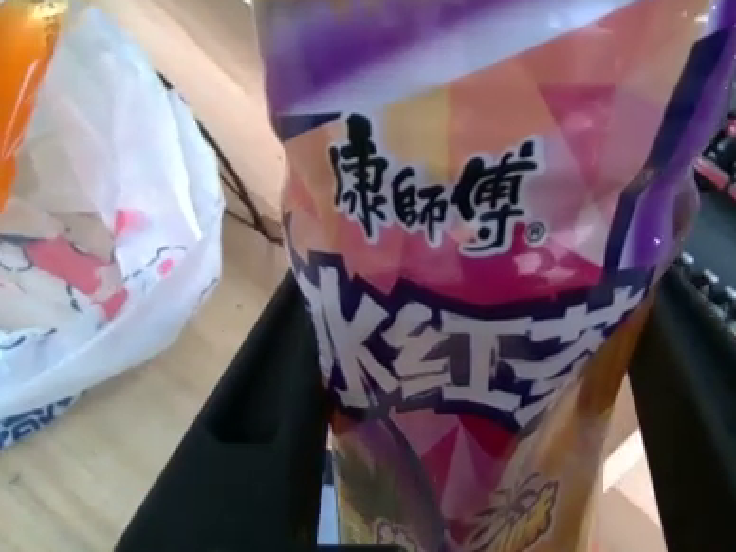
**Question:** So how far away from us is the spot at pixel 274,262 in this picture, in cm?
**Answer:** Around 53.2 cm.

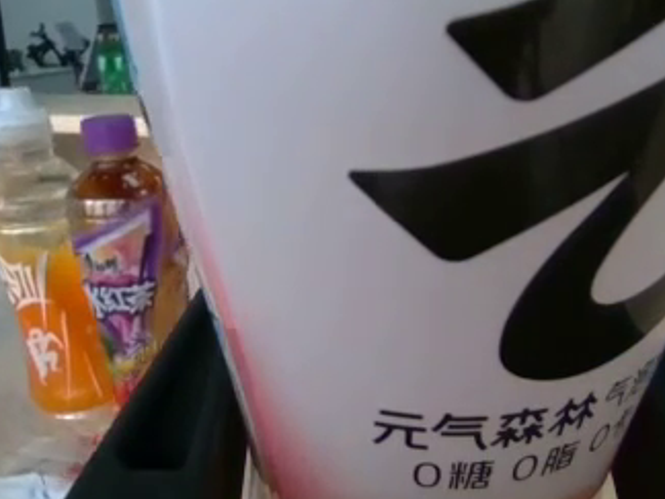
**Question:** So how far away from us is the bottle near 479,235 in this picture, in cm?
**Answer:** Around 5.6 cm.

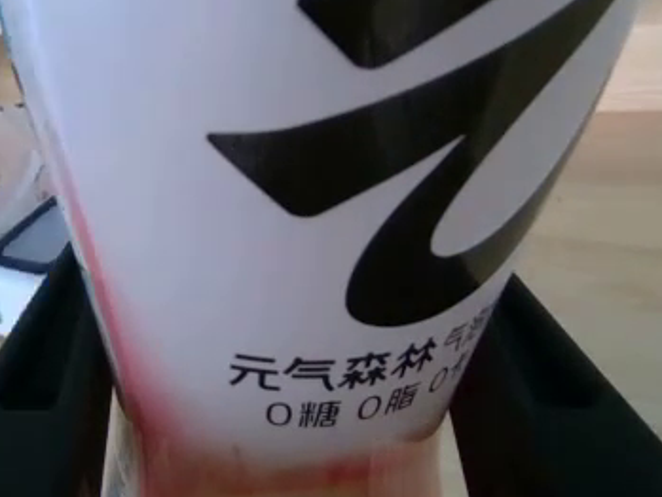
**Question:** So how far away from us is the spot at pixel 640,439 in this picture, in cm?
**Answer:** Around 8.2 cm.

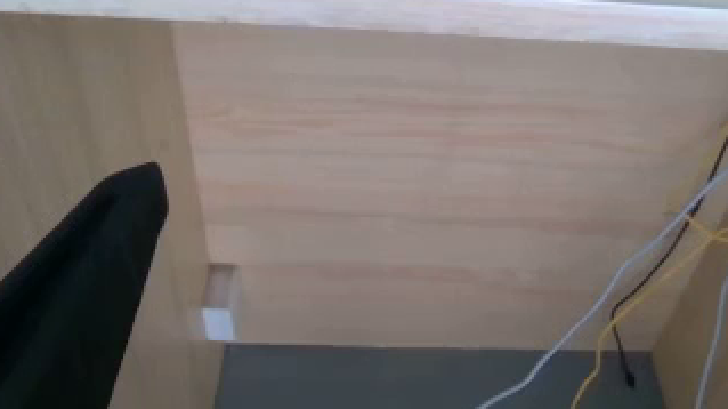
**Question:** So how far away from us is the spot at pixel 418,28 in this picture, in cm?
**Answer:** Around 30.4 cm.

